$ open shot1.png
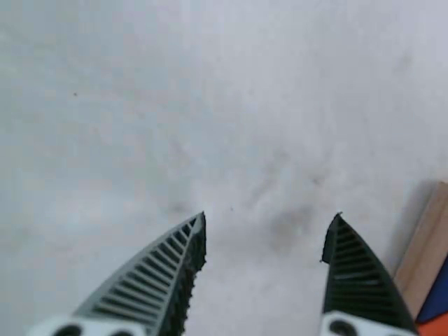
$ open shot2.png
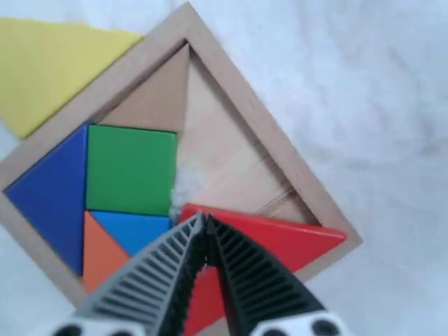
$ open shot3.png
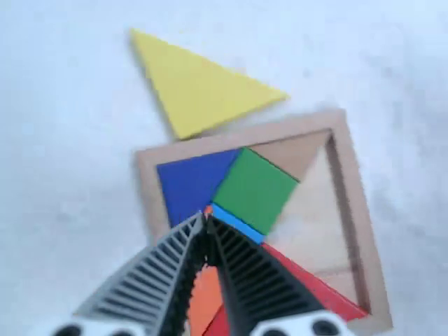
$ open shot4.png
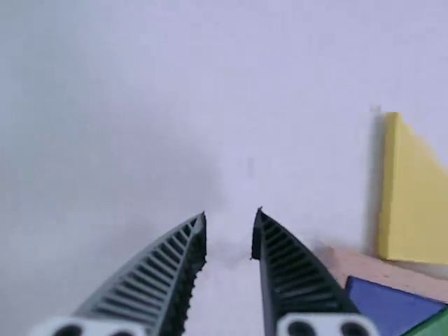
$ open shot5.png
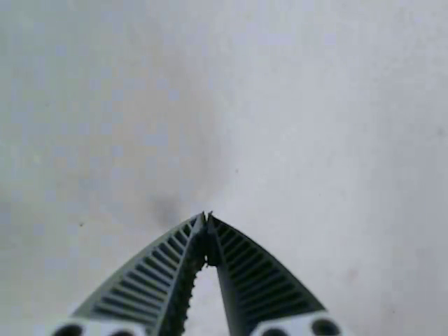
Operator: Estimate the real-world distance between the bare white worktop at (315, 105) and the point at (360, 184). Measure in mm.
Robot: 41
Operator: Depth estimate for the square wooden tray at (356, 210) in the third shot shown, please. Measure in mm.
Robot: 171
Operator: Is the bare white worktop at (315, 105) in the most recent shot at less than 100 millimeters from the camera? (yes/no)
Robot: No
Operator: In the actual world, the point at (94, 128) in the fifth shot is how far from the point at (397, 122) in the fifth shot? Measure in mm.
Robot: 128
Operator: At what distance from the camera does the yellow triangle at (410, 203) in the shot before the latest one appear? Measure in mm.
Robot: 147
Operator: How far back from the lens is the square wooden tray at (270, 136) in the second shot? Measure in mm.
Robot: 128
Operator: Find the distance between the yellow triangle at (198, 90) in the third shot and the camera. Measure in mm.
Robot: 170
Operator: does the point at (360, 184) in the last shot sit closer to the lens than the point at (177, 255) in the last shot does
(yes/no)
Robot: No
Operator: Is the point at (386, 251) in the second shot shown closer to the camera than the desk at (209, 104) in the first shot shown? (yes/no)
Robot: No
